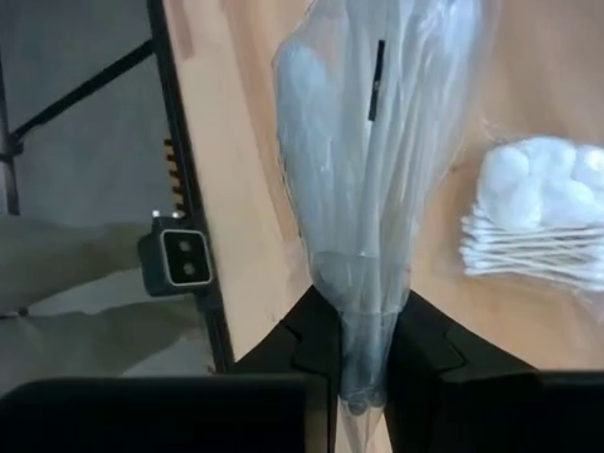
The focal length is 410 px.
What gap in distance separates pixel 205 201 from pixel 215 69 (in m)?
0.12

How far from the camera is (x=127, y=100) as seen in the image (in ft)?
5.20

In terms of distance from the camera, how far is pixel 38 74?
1.90 meters

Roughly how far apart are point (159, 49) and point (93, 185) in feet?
4.59

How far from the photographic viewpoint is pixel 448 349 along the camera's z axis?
0.210 ft

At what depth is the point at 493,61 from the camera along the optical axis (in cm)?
25.5

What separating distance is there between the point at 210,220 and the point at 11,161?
2022 millimetres

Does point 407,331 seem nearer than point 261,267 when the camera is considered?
Yes

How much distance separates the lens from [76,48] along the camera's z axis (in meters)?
1.78

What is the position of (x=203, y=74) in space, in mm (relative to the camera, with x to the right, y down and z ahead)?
(-87, -134, 368)

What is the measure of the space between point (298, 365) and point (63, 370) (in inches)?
34.19

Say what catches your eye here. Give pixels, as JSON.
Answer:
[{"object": "clear plastic packet", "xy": [361, 164]}]

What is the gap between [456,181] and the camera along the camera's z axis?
0.854ft

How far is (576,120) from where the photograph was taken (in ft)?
0.76

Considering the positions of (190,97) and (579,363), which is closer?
(579,363)

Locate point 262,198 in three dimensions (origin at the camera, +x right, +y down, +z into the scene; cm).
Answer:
(-3.1, -2.2, 32.8)

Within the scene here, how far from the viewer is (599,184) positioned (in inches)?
7.98

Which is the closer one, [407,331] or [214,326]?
[407,331]
